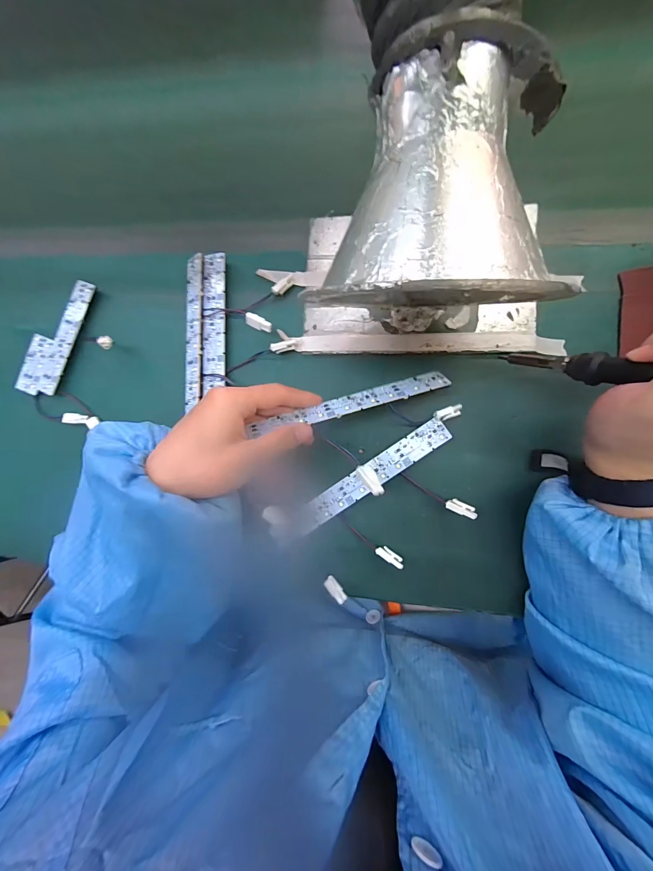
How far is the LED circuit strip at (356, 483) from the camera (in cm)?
32.1
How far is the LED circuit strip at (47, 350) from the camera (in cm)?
37.8
